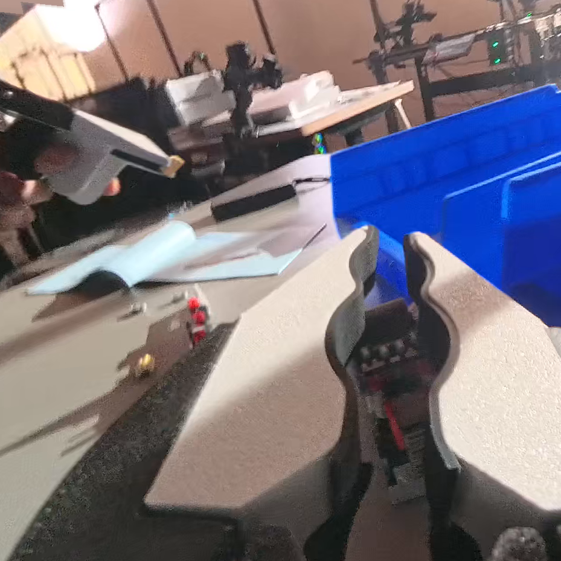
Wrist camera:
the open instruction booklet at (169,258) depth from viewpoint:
65.2 cm
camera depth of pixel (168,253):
65.8 cm
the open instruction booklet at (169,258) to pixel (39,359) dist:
20.1 cm
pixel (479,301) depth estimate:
9.6 cm
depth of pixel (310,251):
52.6 cm
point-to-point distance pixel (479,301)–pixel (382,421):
13.5 cm
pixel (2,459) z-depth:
36.1 cm
